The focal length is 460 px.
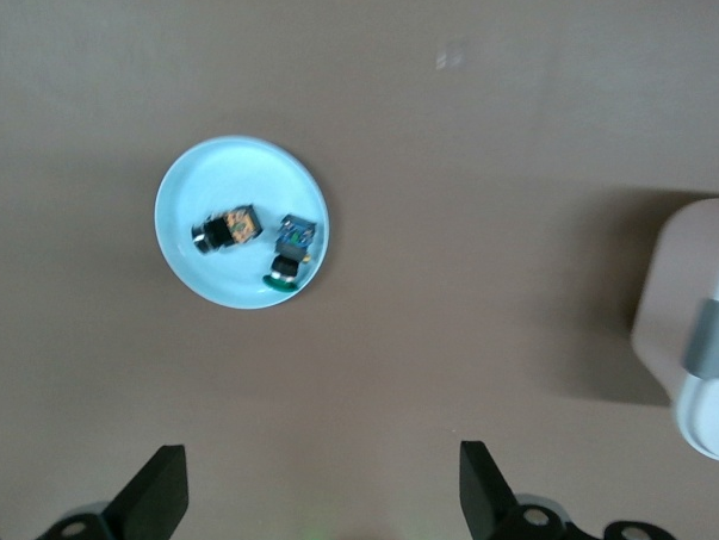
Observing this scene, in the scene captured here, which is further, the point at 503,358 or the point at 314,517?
the point at 314,517

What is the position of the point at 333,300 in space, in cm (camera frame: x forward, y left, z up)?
(53.0, 3.0, -3.6)

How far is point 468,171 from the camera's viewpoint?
47.9 centimetres

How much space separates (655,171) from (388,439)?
1.411ft

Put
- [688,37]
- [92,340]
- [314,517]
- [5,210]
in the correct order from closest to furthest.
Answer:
1. [688,37]
2. [5,210]
3. [92,340]
4. [314,517]

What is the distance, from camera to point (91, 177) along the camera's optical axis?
0.494 m

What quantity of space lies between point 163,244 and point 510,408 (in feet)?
1.477

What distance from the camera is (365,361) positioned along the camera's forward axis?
553 mm

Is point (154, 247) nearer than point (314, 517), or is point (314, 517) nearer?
point (154, 247)

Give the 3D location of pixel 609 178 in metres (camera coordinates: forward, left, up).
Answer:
(0.477, -0.258, 0.095)

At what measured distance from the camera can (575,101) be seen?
0.455 meters

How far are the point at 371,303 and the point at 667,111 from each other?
1.167 ft

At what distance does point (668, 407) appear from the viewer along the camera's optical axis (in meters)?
0.557

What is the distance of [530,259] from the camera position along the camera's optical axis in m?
0.507

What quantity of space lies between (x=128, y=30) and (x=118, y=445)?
0.502 meters

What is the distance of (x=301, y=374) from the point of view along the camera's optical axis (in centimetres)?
56.2

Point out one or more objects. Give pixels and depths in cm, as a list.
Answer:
- orange switch (230, 228): 47.8 cm

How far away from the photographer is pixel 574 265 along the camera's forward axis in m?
0.507
